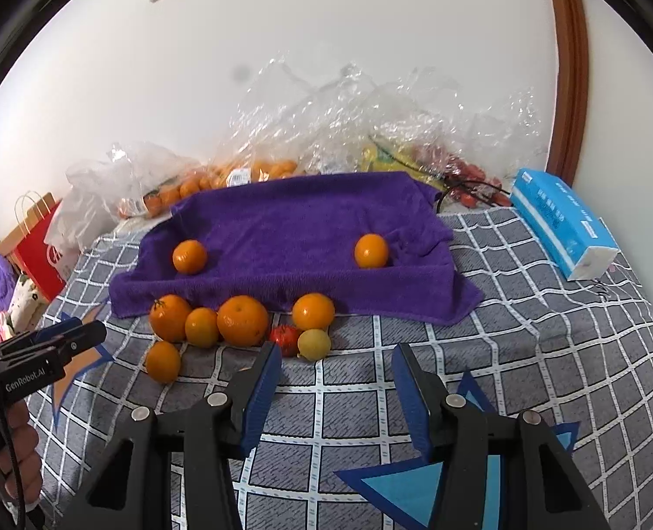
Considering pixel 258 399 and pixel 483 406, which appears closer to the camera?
pixel 258 399

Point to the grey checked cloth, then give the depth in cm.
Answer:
(527, 355), 15.3 cm

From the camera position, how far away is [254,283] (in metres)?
0.22

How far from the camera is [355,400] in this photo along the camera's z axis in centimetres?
16.4

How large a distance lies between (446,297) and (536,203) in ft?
0.67

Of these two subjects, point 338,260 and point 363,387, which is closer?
point 363,387

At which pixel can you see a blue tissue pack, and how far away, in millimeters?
(562, 221), 210 millimeters

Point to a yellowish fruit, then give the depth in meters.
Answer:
(314, 344), 0.185 meters

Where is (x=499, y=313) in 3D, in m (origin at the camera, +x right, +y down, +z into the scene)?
(0.152, 0.041, 0.199)

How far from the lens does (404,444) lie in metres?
0.14

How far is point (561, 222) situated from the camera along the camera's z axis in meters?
0.21

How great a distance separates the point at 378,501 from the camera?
4.18 inches

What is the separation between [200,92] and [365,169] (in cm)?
36.7

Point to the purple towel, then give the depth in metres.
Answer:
[287, 227], 0.332 metres

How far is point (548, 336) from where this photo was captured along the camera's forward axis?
15.4 centimetres

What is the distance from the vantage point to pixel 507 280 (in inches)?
9.05

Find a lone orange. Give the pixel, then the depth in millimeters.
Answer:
(163, 361), 175 millimeters

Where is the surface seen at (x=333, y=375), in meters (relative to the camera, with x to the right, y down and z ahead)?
(0.004, 0.077, 0.177)

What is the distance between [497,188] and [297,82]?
34.7 cm

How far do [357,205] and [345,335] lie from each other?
0.657 ft

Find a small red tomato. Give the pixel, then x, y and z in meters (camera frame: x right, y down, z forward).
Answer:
(285, 338), at (-0.031, 0.054, 0.193)

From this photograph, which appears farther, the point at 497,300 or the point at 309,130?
the point at 309,130

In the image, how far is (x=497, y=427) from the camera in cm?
5.9
